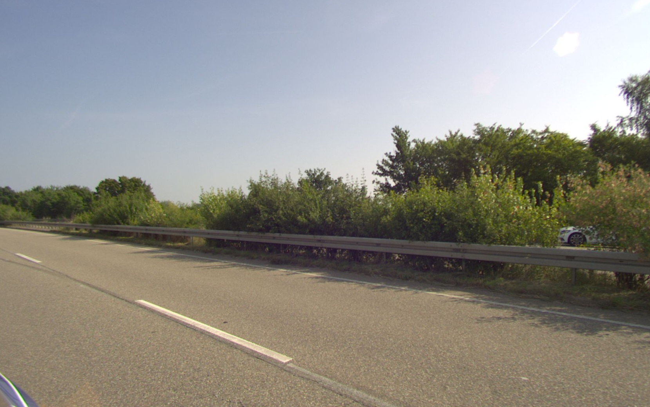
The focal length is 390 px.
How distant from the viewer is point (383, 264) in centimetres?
933

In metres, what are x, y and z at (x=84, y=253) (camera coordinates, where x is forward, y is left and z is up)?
(15.21, 9.21, -1.85)

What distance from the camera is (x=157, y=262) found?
11.7 m

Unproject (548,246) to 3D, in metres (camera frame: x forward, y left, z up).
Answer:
(7.76, -4.49, -0.84)

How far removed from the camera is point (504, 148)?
3027 centimetres

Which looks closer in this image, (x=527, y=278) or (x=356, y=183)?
(x=527, y=278)

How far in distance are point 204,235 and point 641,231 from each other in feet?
43.0

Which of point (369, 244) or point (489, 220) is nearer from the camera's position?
point (489, 220)

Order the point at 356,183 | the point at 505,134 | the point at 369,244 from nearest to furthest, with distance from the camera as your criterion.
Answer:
the point at 369,244 < the point at 356,183 < the point at 505,134

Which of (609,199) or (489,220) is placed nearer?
(609,199)

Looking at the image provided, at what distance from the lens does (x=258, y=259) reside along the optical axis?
11.6m

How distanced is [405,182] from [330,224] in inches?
959

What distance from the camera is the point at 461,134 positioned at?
32361 millimetres

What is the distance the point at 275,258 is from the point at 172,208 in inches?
320

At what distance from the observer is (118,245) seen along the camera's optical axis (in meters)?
18.4

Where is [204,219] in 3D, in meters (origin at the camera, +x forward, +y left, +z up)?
(15.31, 4.66, -0.62)

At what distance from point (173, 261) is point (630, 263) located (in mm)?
10912

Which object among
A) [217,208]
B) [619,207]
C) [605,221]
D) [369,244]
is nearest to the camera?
[619,207]

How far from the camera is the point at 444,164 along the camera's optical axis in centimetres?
3399

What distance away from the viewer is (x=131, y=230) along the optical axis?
2001 cm

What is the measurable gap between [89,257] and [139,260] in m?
2.50

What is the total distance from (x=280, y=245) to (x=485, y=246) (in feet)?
21.2

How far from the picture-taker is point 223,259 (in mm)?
12318
